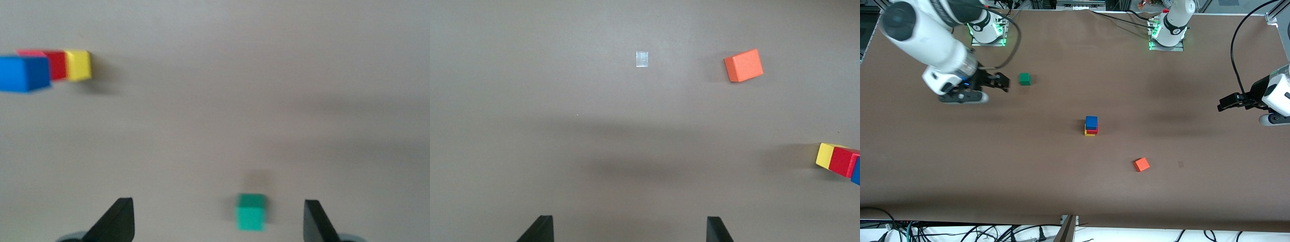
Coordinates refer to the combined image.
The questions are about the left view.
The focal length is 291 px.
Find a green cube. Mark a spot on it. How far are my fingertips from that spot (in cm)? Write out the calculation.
Where the fingertips would meet: pixel (221, 207), depth ≈ 16.4 cm
Green cube: pixel (250, 212), depth ≈ 50.1 cm
Forward = object depth - fingertip depth = 50.1 - 16.4 = 33.7 cm
Right of the fingertips ≈ 2.8 cm
Down from the fingertips ≈ 13.2 cm
Total distance = √(forward² + right² + down²) = √(33.7² + 2.8² + 13.2²) = 36.3 cm
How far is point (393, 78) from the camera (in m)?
0.485
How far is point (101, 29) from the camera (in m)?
0.527
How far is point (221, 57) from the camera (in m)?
0.513
